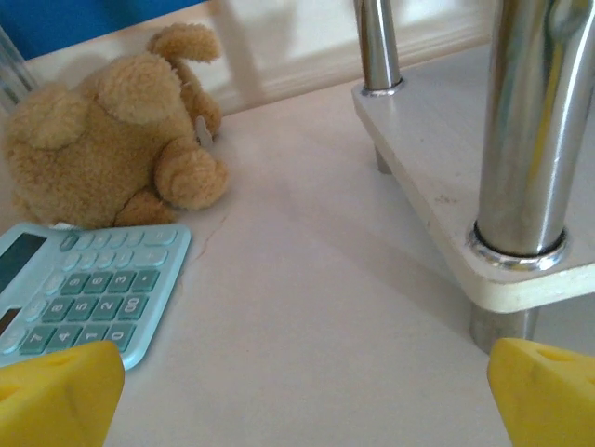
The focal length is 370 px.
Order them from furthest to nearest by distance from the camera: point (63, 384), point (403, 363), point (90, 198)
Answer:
point (90, 198), point (403, 363), point (63, 384)

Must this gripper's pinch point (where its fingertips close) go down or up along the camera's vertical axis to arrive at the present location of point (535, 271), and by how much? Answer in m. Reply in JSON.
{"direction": "up", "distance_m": 0.020}

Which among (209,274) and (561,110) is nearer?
(561,110)

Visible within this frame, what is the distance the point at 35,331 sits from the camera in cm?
21.8

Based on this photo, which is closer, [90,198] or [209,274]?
[209,274]

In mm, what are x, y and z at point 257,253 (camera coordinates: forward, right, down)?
(254, -28, 21)

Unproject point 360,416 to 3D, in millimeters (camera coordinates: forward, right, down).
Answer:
(156, 27, 83)

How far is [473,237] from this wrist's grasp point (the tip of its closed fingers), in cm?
7.3

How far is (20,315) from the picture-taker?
9.07 inches

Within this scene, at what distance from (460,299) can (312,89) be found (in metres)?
0.357

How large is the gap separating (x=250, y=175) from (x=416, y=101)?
167mm

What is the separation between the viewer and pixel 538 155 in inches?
3.74

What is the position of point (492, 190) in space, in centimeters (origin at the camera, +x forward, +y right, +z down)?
(11.0, 5.9, -1.0)

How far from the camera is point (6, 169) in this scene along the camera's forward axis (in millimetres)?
261

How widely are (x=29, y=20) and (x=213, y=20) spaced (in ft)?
0.677

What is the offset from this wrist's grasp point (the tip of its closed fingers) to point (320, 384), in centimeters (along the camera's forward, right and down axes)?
(7.8, 0.9, 4.1)

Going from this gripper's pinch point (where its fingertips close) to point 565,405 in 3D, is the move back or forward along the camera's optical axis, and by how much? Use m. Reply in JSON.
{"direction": "back", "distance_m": 0.026}

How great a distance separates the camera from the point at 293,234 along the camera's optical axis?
0.850ft

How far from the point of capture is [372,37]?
0.729ft

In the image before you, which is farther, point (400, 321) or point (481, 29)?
point (481, 29)

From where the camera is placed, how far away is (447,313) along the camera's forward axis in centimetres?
18.2

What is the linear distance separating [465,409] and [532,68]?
0.424 feet

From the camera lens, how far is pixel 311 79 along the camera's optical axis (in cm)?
46.0

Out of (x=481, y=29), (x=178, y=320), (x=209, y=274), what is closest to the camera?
(x=178, y=320)

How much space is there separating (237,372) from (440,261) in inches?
4.97

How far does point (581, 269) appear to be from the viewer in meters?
0.111

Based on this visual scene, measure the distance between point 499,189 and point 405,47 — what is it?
39.6cm
